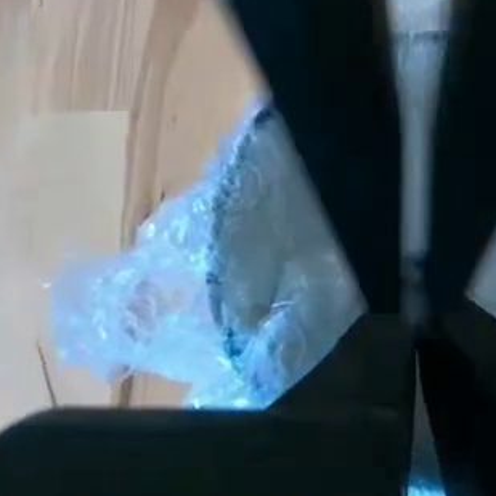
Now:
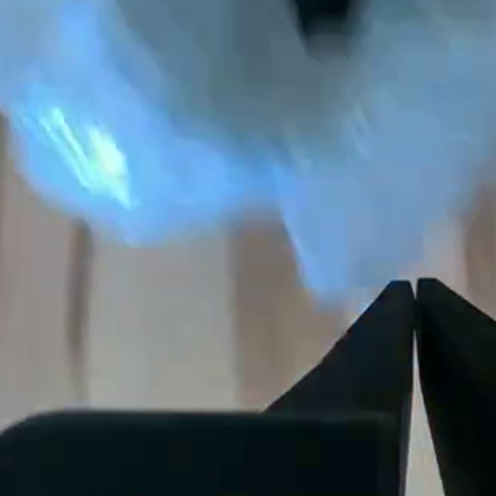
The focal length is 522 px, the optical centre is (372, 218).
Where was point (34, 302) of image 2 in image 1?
hidden
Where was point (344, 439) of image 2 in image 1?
on the gripper
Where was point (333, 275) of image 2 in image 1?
hidden
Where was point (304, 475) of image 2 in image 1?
on the gripper
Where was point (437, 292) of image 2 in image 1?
on the gripper
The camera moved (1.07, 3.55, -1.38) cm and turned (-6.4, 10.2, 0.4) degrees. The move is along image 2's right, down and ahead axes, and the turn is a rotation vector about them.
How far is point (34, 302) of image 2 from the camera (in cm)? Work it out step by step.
Match in image 1: hidden, so can't triangulate
Depth ~ 17.2 cm
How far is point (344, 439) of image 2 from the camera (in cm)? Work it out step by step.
Match in image 1: it moves with the camera, so can't triangulate
Depth ~ 3.4 cm
